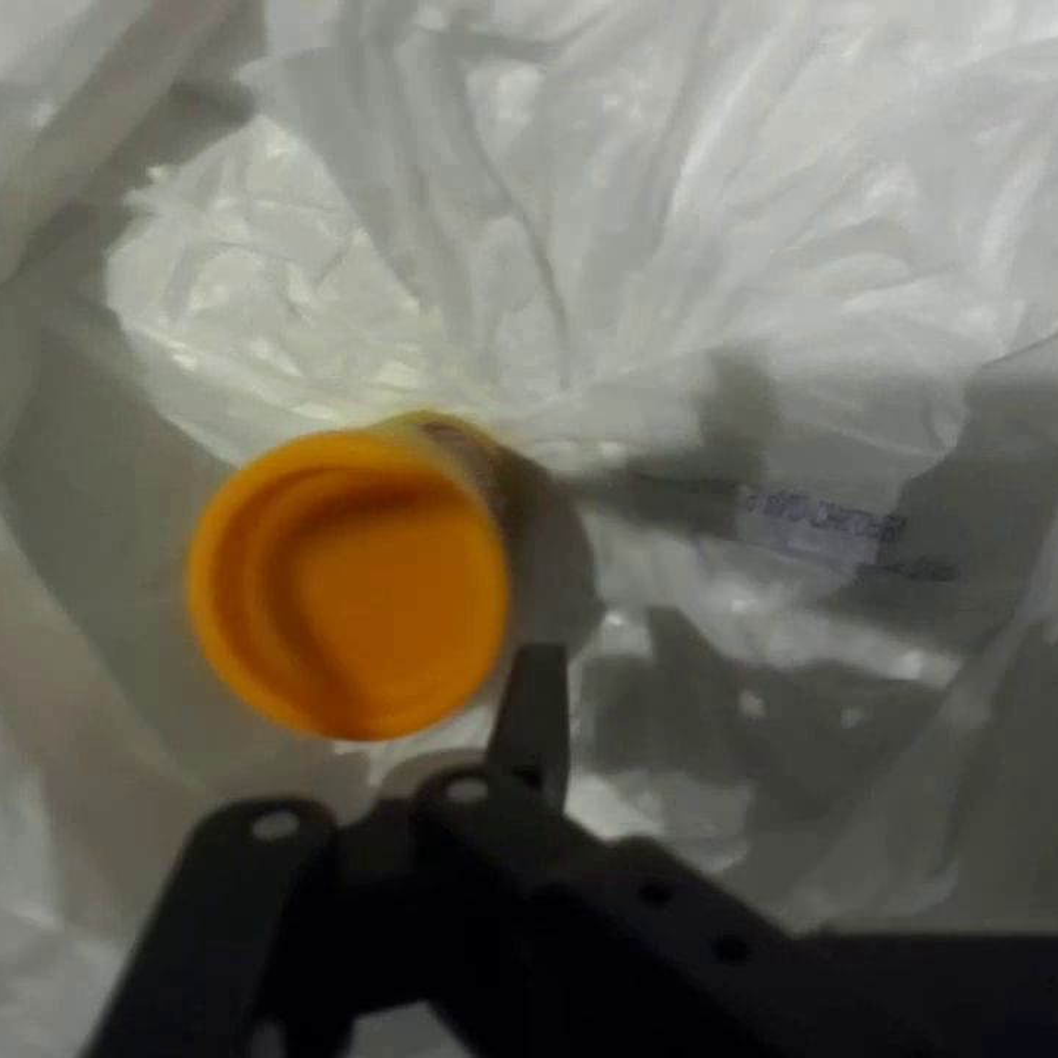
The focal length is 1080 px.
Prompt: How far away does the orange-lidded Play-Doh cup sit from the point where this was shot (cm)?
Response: 17.3 cm

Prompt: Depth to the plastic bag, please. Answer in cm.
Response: 20.1 cm

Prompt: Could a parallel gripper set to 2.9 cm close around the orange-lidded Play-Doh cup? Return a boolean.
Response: False

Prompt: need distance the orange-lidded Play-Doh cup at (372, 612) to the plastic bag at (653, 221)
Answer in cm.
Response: 8.9 cm

